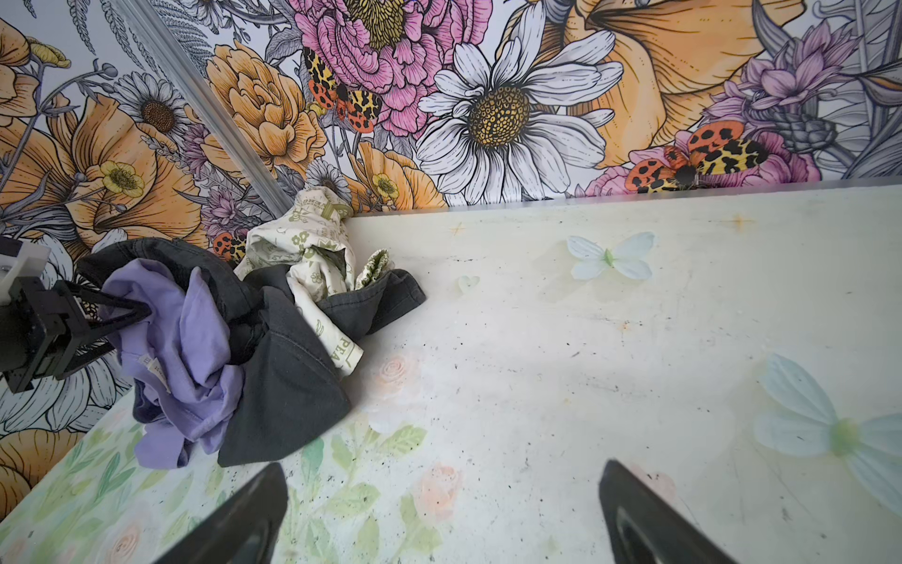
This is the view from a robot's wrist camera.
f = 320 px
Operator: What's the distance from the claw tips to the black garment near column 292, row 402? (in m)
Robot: 0.334 metres
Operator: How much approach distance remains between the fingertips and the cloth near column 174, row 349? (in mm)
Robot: 257 millimetres
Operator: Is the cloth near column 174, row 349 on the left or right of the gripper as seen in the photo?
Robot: left
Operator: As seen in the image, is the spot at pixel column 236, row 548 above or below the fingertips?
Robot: below
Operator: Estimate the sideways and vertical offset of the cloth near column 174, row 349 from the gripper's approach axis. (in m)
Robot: left: 0.321 metres, down: 0.135 metres
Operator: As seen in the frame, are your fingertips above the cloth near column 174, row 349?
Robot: no
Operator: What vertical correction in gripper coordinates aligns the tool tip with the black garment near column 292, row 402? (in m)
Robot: down: 0.182 metres
